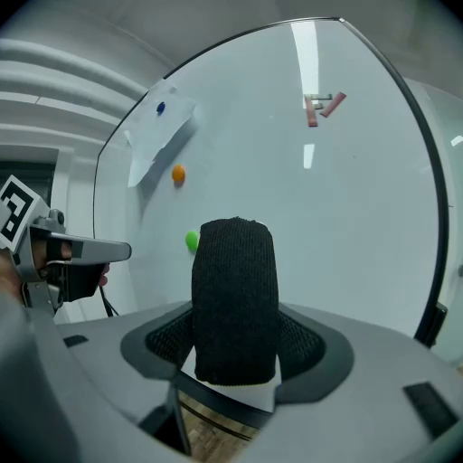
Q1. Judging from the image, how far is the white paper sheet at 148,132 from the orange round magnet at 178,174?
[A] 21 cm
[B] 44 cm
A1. A

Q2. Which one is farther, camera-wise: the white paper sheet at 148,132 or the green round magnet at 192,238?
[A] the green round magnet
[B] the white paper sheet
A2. B

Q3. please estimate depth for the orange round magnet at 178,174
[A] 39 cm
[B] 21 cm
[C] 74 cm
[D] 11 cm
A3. B

